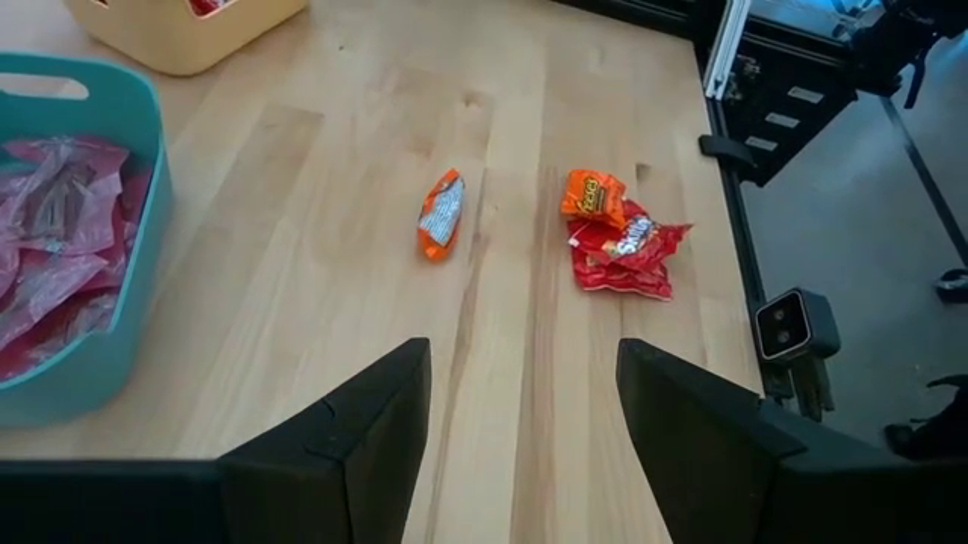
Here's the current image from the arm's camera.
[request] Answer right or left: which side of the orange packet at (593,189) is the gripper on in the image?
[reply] left
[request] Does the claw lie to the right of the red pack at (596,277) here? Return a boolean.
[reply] False
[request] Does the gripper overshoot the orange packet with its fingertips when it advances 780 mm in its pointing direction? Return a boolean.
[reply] True
